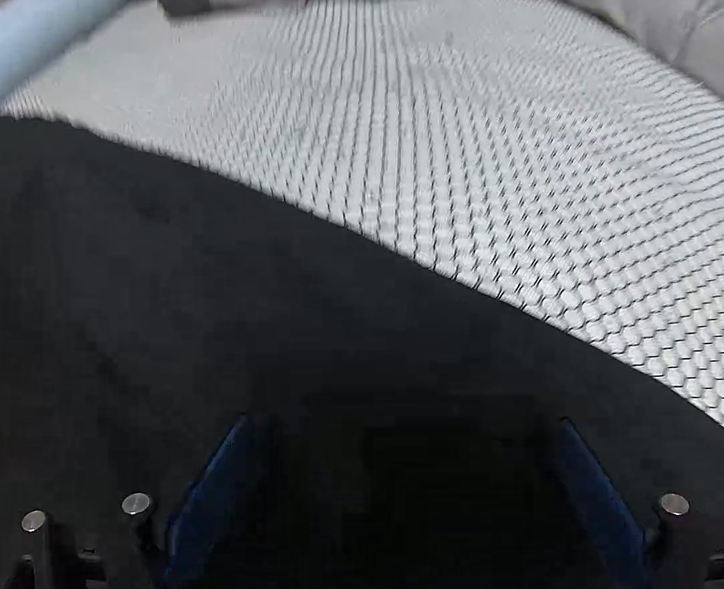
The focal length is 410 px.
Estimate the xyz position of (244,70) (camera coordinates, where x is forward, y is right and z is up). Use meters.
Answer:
(0.241, -0.083, 0.152)

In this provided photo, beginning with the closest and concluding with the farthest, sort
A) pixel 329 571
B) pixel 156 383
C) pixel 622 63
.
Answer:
pixel 329 571 < pixel 156 383 < pixel 622 63

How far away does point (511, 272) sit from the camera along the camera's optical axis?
0.13 metres

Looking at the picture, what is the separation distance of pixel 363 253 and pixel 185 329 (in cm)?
6.9

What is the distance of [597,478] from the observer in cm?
7.5

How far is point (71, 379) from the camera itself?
12.6 centimetres

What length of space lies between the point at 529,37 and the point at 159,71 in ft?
0.94

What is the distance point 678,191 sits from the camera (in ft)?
0.48

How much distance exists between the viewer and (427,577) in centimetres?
8.9

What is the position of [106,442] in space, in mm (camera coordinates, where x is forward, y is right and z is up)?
(112, -88, -49)

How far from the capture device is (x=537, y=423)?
0.353 ft

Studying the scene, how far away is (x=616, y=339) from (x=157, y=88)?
0.32 metres

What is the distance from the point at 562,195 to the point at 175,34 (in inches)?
15.00

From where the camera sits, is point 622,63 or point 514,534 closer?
point 514,534

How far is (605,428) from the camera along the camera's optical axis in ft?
0.33

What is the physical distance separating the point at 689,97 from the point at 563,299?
22.9 centimetres

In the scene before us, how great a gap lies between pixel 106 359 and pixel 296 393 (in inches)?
3.02

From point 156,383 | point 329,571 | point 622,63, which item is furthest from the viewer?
point 622,63

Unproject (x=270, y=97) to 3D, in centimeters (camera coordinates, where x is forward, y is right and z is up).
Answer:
(21.1, -5.4, 11.3)

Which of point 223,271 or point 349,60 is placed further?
point 349,60

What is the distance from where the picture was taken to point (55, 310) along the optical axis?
144 mm

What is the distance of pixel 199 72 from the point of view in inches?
9.81

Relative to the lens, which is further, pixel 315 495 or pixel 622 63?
pixel 622 63
